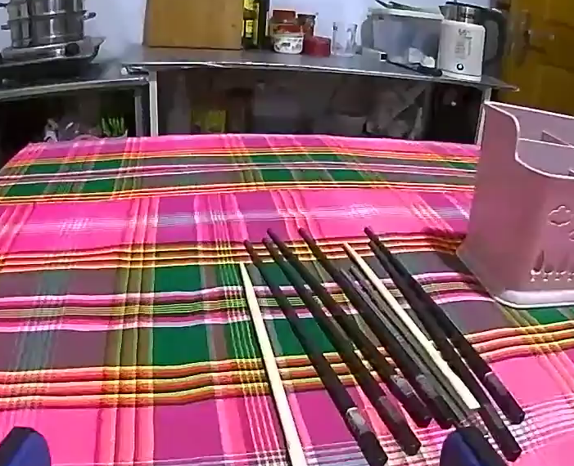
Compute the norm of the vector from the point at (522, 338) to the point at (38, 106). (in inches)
56.3in.
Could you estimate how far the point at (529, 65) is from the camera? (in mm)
1539mm.
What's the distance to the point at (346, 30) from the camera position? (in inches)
65.1in.
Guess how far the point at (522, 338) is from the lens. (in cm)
33.0cm.
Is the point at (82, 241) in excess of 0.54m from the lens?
No.
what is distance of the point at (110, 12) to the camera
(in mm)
1555mm.
